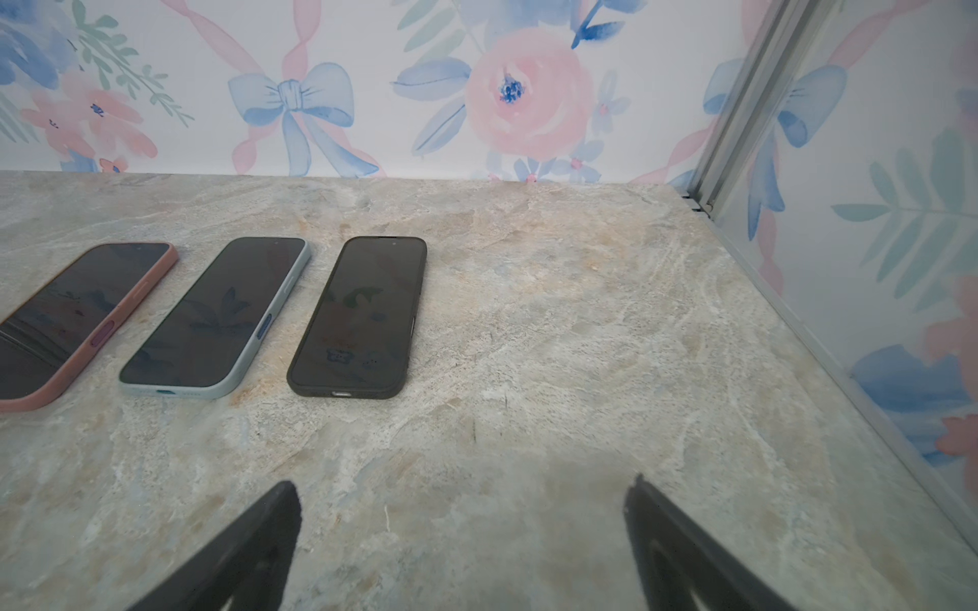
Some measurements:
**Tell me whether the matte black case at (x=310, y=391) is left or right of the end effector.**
Left, as far as I can tell.

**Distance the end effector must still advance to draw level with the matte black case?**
Approx. 13.3 centimeters.

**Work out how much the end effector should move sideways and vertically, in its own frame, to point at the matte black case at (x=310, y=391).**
It's 10.6 centimeters to the left and 7.3 centimeters down.

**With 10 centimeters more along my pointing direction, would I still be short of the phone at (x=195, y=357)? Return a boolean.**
True

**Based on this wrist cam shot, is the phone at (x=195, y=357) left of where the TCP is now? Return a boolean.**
True

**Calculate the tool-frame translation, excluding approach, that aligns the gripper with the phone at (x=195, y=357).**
To line the gripper up with the phone at (x=195, y=357) in its own frame, it should move 19.4 centimeters to the left and 5.7 centimeters down.

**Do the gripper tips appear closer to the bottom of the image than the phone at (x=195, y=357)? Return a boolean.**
True.

